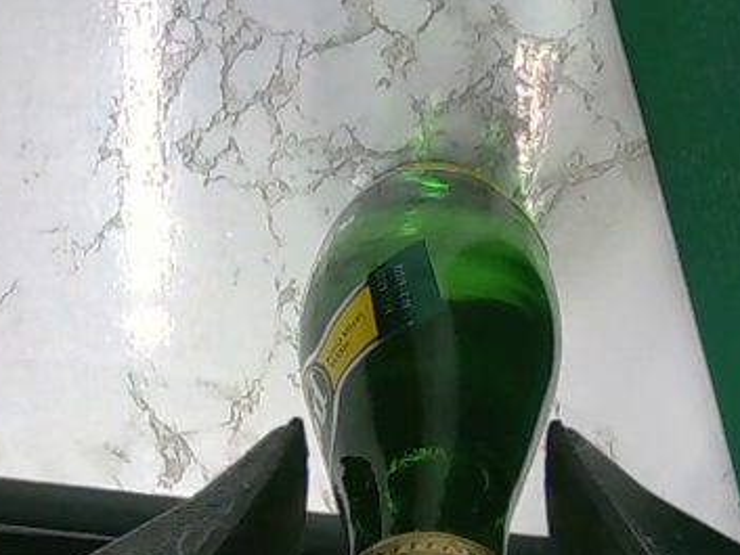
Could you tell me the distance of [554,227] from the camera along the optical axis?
0.899 ft

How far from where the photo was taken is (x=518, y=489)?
0.486 feet

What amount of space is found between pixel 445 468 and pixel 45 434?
23.1 centimetres

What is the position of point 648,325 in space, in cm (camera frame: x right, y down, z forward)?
(9.9, 1.7, 28.4)

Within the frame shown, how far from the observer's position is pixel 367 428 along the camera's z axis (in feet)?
0.48

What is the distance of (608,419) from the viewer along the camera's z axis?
29.8 cm

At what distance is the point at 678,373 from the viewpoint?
289 millimetres

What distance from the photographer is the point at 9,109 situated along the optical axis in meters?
0.28

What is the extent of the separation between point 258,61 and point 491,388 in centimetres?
15.1

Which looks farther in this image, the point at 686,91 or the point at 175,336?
the point at 175,336

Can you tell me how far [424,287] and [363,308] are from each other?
0.01 metres

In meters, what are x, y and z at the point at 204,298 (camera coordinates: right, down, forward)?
(-0.058, 0.008, 0.294)

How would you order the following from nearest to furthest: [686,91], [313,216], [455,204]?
[455,204], [686,91], [313,216]

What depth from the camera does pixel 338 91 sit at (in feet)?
0.87

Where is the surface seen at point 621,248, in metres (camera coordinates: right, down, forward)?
(0.086, -0.010, 0.275)

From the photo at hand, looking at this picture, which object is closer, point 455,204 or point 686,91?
point 455,204

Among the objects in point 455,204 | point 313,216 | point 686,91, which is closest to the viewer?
point 455,204

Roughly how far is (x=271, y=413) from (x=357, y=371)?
0.517ft

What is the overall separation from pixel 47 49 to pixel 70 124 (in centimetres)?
2.3

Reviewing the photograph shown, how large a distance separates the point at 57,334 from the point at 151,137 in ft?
0.27

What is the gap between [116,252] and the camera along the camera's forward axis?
0.29 metres

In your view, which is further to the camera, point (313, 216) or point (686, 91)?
point (313, 216)

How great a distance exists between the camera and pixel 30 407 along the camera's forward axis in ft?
1.03
